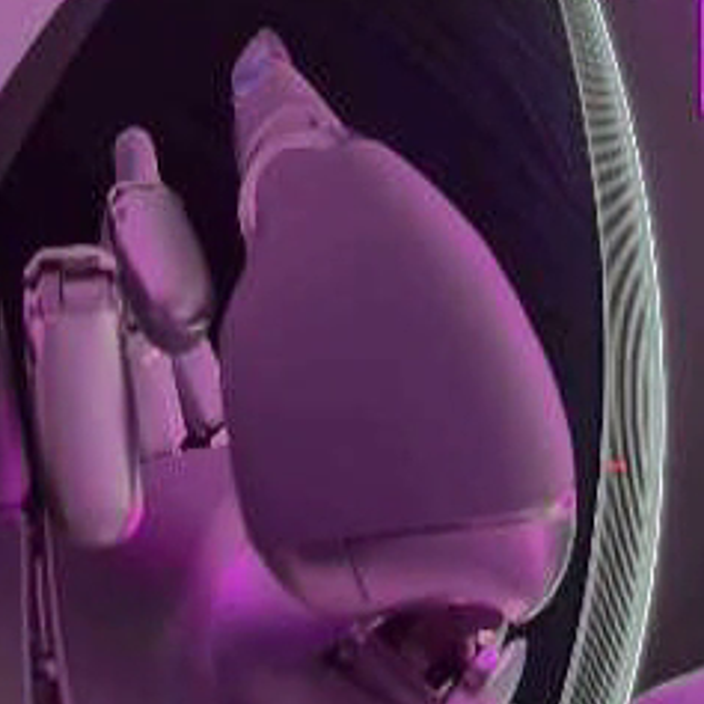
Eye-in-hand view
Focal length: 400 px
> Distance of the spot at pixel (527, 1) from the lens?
Roughly 1.36 meters.
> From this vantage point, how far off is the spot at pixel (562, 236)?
Roughly 1.22 meters.
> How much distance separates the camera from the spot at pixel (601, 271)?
Roughly 1.38 meters.
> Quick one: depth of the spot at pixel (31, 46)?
Roughly 0.19 meters.
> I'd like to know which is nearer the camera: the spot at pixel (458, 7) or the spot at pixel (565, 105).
The spot at pixel (458, 7).
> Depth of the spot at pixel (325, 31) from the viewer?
Roughly 0.75 meters.
